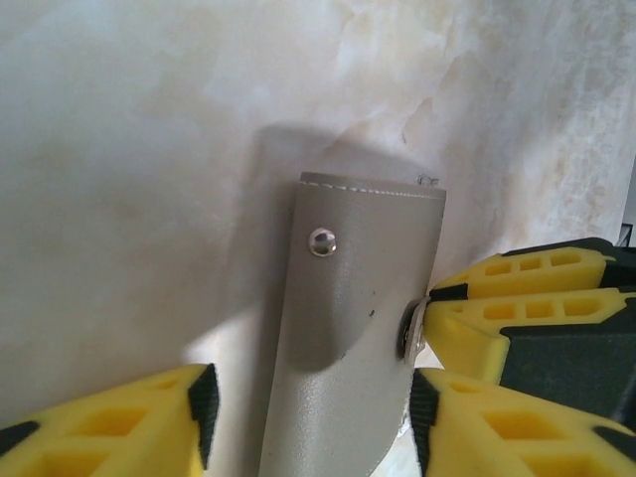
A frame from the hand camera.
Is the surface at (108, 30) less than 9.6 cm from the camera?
yes

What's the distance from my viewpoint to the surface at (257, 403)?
11.5 cm

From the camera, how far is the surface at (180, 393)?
7.4 cm

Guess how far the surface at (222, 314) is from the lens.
10.0 cm

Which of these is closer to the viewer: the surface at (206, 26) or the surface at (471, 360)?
the surface at (206, 26)

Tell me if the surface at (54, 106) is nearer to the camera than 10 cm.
yes

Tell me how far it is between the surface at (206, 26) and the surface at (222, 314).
6.6 cm

